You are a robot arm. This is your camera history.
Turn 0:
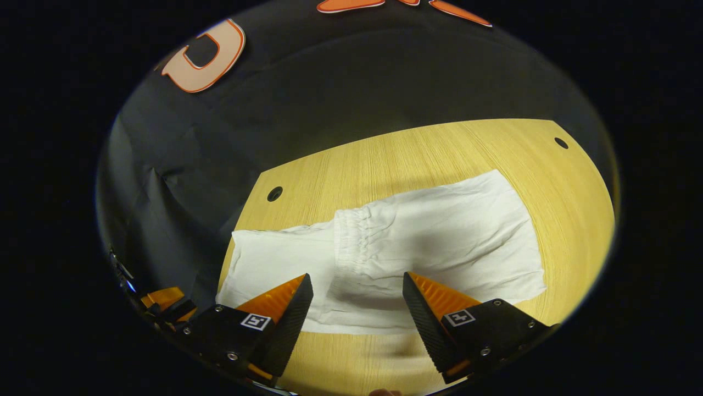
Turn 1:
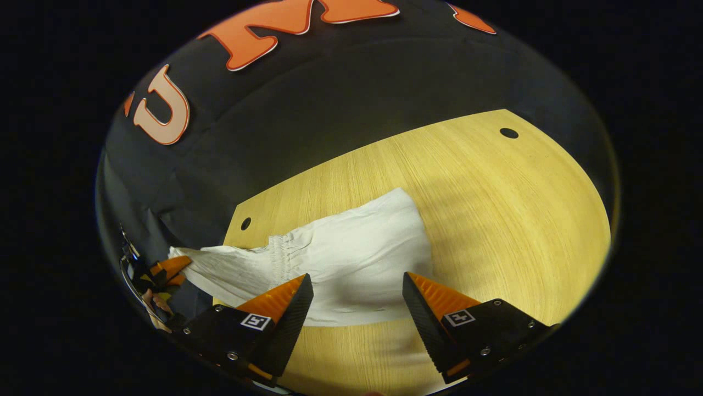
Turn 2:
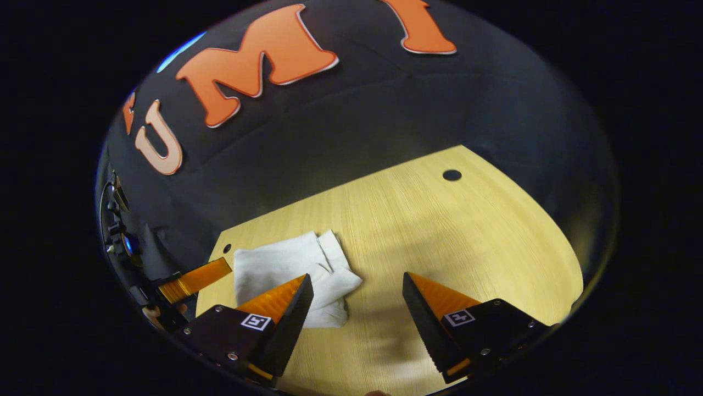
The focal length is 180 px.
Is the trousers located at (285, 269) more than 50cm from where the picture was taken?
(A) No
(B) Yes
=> (A) No
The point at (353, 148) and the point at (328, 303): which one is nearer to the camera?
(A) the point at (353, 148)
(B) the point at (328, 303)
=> (B) the point at (328, 303)
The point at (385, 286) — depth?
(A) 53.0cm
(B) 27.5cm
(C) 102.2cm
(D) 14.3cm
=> (B) 27.5cm
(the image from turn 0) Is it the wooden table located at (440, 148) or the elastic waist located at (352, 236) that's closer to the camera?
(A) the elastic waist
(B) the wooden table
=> (A) the elastic waist
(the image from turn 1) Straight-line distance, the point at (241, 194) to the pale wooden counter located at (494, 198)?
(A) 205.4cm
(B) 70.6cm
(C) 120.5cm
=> (B) 70.6cm
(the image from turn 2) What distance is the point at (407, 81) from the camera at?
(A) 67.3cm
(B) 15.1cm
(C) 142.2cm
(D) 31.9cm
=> (D) 31.9cm
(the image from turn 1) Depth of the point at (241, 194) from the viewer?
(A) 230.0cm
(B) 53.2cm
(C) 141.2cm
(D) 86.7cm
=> (B) 53.2cm
